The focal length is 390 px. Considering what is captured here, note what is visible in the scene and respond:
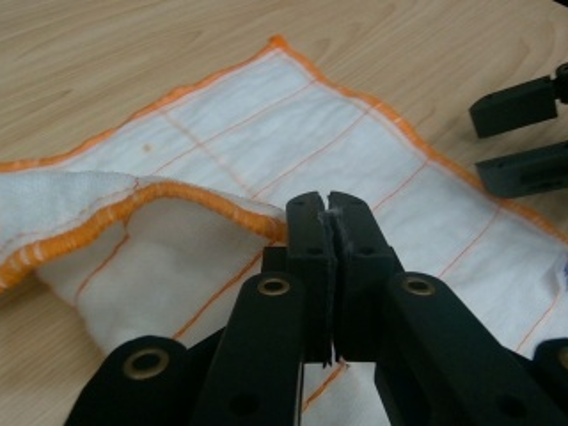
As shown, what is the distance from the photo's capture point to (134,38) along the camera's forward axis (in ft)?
0.859

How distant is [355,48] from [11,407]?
278mm

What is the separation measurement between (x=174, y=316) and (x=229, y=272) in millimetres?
29

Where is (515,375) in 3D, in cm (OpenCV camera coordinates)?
(3.2, 2.2, 5.2)

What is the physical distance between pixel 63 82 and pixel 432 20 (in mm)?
276

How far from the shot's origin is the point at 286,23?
28.8 centimetres

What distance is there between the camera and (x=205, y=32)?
0.894 ft

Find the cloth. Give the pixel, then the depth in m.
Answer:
[338,134], 0.225 m

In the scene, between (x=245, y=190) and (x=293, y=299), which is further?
(x=245, y=190)

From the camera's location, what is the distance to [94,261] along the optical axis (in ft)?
0.537

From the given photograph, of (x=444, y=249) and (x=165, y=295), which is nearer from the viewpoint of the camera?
(x=165, y=295)

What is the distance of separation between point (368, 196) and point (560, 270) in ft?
0.328

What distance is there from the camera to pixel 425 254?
0.608 feet

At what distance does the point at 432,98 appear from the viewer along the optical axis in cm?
25.4

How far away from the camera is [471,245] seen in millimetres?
190

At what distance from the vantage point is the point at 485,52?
0.955 ft

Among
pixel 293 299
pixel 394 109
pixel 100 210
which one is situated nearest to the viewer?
pixel 293 299

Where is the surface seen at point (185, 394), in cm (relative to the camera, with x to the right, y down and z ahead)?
(-1.4, 2.6, 5.6)
